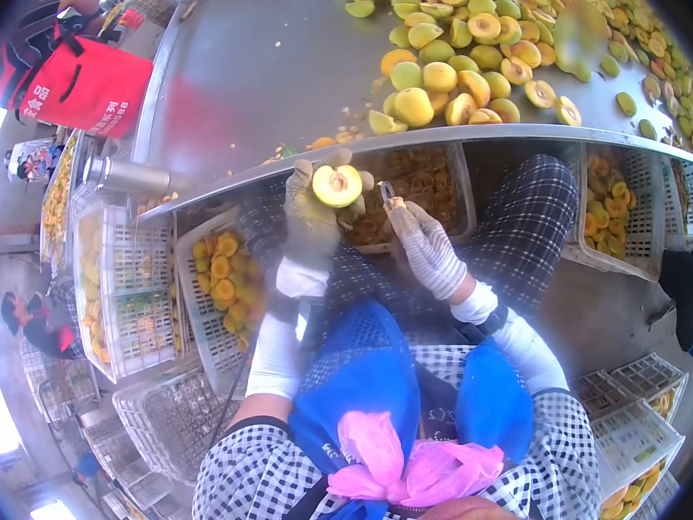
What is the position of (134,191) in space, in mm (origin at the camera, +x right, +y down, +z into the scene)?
(-601, -200, 559)

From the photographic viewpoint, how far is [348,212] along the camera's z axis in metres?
0.355

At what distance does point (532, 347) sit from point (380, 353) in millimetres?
208

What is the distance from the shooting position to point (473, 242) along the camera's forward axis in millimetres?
379

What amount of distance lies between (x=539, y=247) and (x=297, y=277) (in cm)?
33.5

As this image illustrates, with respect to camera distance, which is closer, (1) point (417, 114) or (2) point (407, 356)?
(2) point (407, 356)

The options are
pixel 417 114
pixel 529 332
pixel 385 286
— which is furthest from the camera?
pixel 385 286

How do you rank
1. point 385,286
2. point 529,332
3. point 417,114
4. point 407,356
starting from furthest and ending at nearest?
point 385,286 > point 417,114 > point 529,332 > point 407,356

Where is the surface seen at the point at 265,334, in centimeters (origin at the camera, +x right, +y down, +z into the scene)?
(-11.1, 10.3, 34.7)

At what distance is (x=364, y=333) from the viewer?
0.280 m

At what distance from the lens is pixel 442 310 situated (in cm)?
38.7

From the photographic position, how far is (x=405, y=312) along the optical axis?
1.300 feet

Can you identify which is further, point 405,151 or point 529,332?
point 405,151

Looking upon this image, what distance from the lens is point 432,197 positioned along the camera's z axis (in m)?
0.658

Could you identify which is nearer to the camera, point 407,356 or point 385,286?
point 407,356

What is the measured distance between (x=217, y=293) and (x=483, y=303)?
74.2 centimetres

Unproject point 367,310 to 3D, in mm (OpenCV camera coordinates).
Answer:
(24, 59, 307)

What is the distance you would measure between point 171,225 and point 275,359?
0.670 meters

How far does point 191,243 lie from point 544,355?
91.1 centimetres

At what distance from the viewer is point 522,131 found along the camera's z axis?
29.7cm

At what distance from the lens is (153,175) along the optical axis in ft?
1.813

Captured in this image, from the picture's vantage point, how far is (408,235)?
0.930ft

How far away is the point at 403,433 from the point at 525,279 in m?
0.277
